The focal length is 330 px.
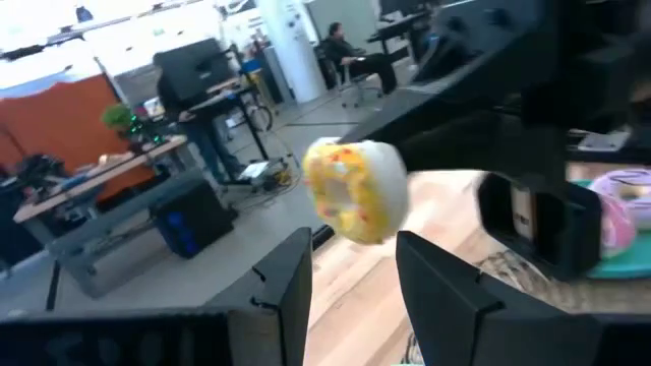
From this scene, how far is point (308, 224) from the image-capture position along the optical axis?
2.542 m

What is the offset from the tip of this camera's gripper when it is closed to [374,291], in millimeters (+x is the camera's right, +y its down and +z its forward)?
(54, 126, 343)

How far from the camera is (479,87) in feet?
0.365

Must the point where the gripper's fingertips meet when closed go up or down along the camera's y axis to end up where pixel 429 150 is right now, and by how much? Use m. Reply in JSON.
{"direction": "up", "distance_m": 0.032}

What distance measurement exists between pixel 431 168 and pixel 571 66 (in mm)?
60

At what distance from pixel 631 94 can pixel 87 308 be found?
3305 mm

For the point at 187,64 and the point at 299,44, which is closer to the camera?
the point at 187,64

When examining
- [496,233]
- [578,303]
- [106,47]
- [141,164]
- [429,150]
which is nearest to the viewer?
[429,150]

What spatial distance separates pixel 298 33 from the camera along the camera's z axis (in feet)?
16.231

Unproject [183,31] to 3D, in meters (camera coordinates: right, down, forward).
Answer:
(-1.819, -1.949, 4.098)

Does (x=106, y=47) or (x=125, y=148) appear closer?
(x=125, y=148)

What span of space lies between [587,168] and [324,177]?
58.4 cm

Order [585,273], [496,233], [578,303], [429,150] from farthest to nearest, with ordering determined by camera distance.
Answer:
[578,303] → [496,233] → [585,273] → [429,150]

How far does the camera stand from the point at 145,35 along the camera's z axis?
3915 mm

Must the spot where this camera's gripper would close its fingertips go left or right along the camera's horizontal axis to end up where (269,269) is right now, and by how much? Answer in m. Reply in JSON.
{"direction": "left", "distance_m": 0.024}

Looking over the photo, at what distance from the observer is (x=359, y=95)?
4.972 meters

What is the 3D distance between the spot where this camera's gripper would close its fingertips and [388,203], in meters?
0.017

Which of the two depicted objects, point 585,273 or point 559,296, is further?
point 559,296

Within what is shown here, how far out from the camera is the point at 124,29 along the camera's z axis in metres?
3.803

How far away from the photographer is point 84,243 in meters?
2.745

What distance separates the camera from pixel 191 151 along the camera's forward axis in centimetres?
334.9

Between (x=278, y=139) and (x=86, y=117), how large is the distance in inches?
87.32

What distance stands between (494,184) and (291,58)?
5294 millimetres

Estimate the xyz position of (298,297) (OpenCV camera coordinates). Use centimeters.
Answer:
(-0.7, 2.6, 7.6)

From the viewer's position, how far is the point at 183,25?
13.444 ft

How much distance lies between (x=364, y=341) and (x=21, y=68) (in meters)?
4.646

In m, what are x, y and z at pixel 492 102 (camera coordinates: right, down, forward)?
(0.057, -0.029, 0.113)
